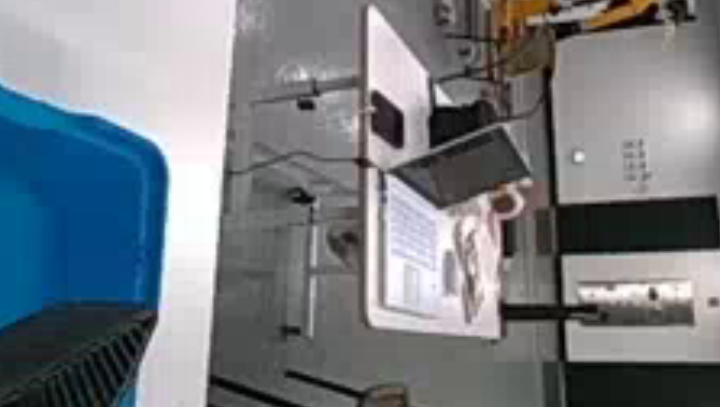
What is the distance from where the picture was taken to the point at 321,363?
2706mm

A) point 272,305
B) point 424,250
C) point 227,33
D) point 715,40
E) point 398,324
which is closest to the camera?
point 227,33

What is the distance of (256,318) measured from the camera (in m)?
2.266

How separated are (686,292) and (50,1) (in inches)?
328.55

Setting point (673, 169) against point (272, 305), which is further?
point (673, 169)

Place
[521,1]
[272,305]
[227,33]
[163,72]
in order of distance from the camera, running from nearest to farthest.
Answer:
[163,72] → [227,33] → [272,305] → [521,1]

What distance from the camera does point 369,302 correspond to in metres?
1.186

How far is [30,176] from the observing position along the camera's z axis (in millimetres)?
447

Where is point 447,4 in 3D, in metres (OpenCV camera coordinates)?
(0.600, -1.360, 4.657)

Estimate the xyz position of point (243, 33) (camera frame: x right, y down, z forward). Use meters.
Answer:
(-0.379, -0.561, 2.287)

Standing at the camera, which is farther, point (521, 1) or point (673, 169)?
point (673, 169)

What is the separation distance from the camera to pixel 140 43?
57.2 centimetres

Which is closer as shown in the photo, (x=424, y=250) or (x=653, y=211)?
(x=424, y=250)

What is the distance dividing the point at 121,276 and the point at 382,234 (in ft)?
2.671

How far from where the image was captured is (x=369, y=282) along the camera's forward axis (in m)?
1.192

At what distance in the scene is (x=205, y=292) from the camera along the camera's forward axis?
65.0cm

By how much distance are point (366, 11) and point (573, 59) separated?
23.991 ft

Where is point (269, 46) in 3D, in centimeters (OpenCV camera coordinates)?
(-31.3, -55.2, 243.6)

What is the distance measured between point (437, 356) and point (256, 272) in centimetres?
213.9

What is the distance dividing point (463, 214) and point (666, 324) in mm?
7022

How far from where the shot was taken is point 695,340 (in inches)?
308.30

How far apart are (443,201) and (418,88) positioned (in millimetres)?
261

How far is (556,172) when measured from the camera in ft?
26.869
